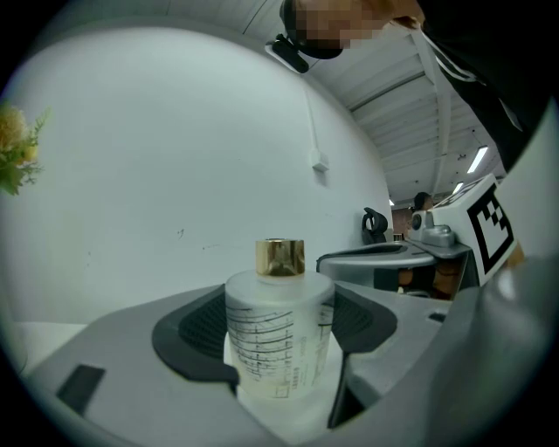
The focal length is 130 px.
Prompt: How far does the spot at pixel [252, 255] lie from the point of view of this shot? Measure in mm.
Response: 366 mm

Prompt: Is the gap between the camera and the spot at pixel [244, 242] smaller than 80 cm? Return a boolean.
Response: true

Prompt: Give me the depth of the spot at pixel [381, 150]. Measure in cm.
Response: 197.0 cm

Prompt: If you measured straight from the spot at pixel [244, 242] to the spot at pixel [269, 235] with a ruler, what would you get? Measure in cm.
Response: 8.4 cm

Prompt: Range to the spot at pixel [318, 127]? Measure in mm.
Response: 636 mm

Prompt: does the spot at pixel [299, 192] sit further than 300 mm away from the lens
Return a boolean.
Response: true

